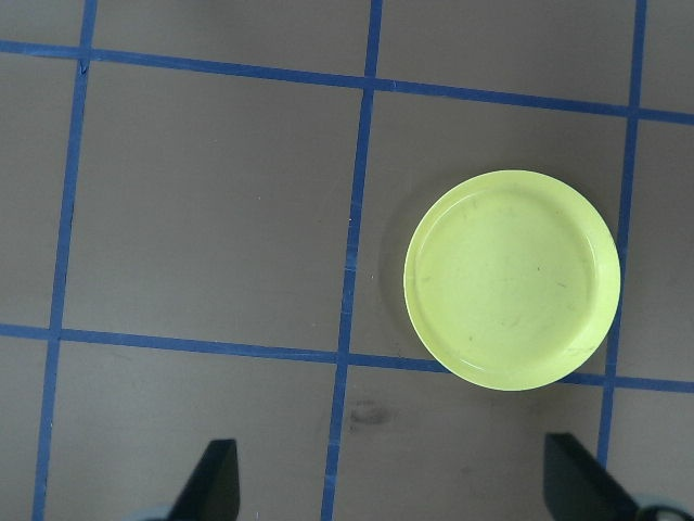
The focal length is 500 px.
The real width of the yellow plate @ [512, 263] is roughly 18.4 centimetres.
